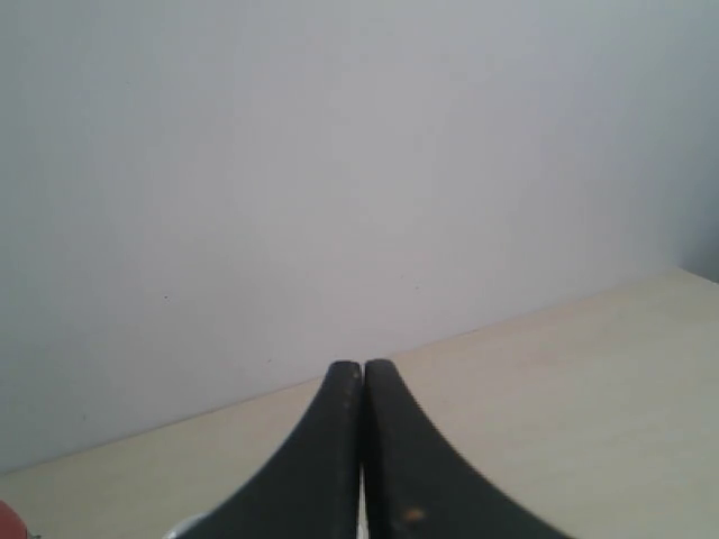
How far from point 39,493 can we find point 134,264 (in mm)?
285

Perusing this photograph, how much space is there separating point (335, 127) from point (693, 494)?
450 mm

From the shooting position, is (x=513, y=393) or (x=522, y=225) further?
(x=522, y=225)

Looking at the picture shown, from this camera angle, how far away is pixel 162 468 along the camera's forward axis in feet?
2.022

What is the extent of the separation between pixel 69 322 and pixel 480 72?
555 millimetres

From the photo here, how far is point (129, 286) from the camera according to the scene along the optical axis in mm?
656

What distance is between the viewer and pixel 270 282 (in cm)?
66.7

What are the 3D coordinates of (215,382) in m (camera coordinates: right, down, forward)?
(-0.183, 0.174, 0.714)

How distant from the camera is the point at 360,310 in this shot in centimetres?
69.0

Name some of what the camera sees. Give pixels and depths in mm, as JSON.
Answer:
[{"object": "plain wall", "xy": [336, 170], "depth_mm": 621}]

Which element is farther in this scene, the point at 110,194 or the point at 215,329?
the point at 215,329

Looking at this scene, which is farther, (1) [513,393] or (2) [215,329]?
(2) [215,329]

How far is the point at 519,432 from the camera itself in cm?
49.0

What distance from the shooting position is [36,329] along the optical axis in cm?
66.8

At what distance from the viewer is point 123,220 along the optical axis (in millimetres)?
626

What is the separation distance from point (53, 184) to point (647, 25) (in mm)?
656

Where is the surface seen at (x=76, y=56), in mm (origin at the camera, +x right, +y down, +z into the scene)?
(-280, -190, 557)

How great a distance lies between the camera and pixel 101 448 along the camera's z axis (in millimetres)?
711
